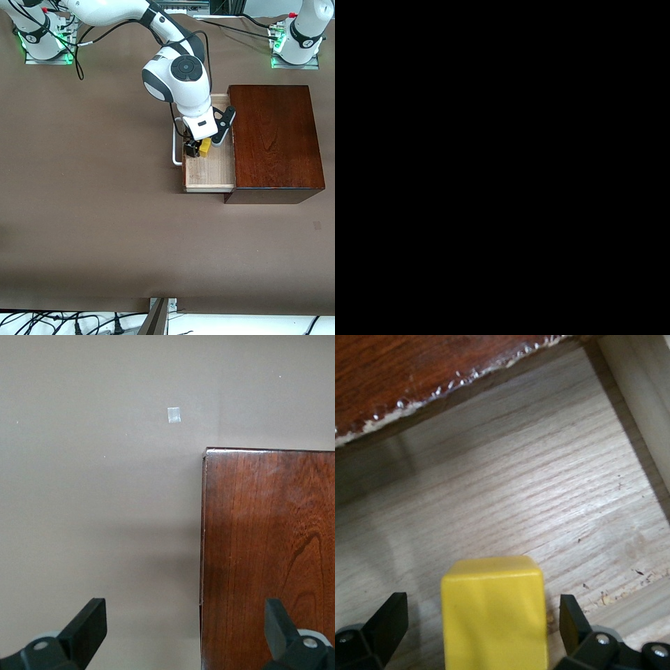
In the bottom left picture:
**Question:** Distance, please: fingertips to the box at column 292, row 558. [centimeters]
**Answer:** 26.0

